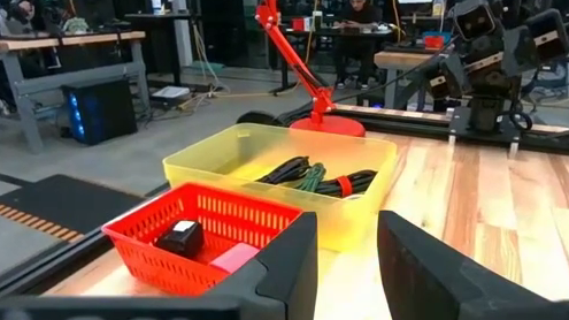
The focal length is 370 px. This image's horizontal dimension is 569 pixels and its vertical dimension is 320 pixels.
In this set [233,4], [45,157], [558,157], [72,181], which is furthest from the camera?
[233,4]

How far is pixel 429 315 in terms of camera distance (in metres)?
0.069

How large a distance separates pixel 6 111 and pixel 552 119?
4.536 metres

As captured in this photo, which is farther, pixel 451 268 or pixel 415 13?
pixel 415 13

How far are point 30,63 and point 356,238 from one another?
3446 millimetres

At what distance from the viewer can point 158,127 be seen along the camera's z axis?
3630mm

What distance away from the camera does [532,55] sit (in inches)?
18.23

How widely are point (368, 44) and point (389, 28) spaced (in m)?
0.293

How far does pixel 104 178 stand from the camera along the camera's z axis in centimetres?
255.7

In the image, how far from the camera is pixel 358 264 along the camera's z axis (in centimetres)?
36.8

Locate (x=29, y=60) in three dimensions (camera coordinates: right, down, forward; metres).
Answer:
(-1.957, -0.766, 3.034)

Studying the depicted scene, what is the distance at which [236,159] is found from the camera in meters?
0.594

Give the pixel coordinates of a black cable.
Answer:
[291, 169]

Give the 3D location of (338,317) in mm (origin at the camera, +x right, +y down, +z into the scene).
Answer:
(46, 131, 307)

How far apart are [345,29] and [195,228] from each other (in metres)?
3.755

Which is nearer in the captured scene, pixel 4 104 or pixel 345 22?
pixel 4 104

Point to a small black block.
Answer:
(181, 236)

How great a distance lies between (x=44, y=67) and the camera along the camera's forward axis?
10.135ft

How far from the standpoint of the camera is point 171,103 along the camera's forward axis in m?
4.167
